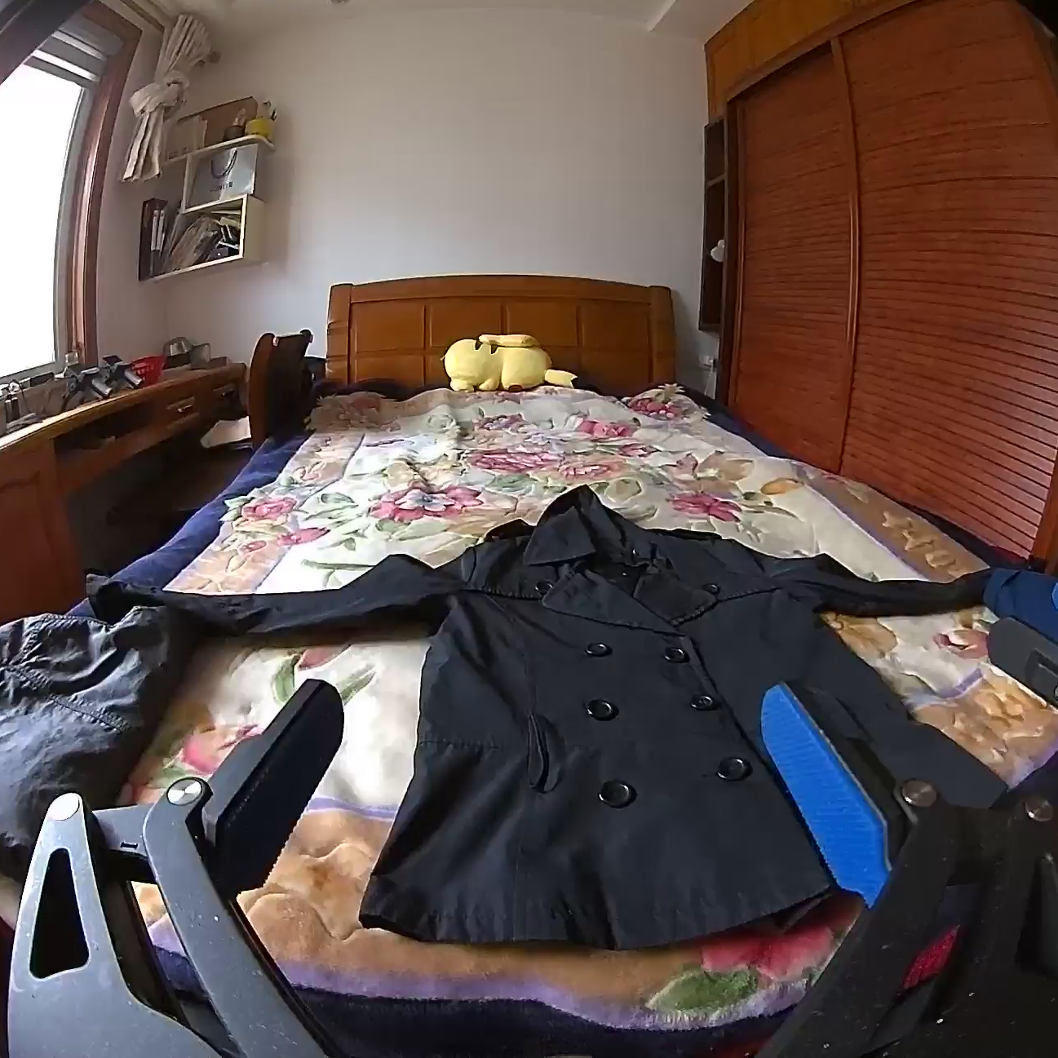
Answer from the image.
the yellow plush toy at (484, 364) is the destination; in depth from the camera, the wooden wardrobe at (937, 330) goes farther
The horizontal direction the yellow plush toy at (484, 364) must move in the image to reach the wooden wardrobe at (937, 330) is right.
